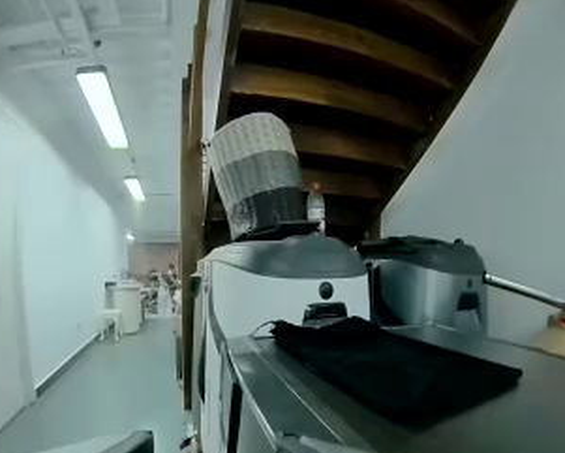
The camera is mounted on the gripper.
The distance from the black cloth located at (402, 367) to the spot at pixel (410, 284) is 3.0 feet.
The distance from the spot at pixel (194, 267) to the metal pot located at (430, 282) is 4.3 feet.
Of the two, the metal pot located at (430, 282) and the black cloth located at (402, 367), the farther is the metal pot.
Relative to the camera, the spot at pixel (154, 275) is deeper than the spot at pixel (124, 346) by 3.2 feet.
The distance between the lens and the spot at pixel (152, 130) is 9.4 feet.
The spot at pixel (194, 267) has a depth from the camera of 5.7 feet.
